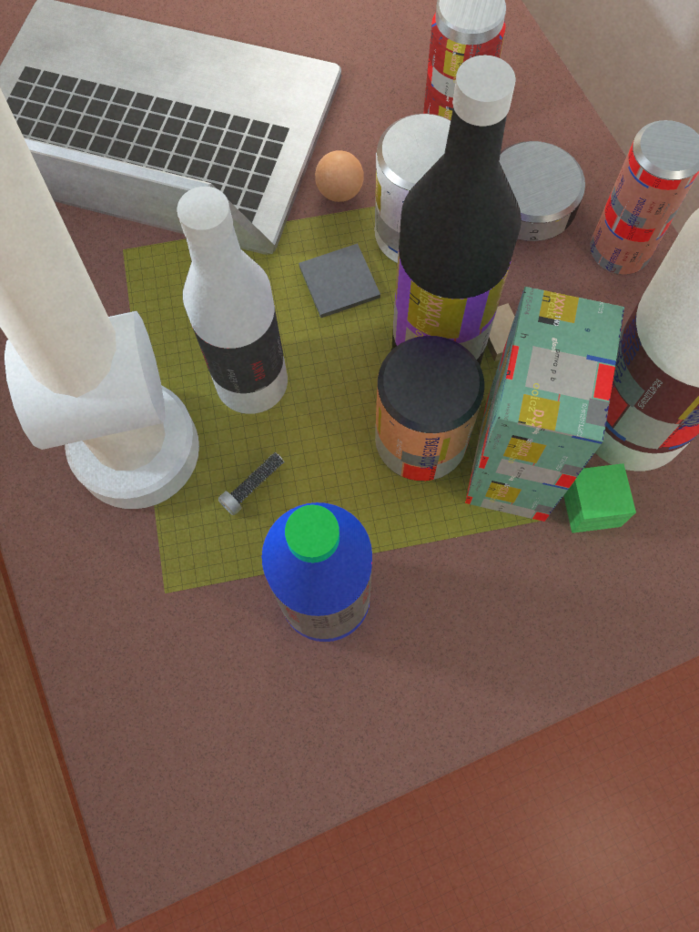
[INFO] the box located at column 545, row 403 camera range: 51.2 cm
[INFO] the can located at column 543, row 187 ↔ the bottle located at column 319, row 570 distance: 42.3 cm
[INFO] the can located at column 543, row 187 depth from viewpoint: 73.0 cm
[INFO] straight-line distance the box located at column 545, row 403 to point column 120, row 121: 51.2 cm
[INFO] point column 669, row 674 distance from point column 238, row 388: 88.1 cm
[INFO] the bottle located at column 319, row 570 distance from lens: 49.1 cm
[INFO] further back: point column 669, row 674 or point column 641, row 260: point column 669, row 674
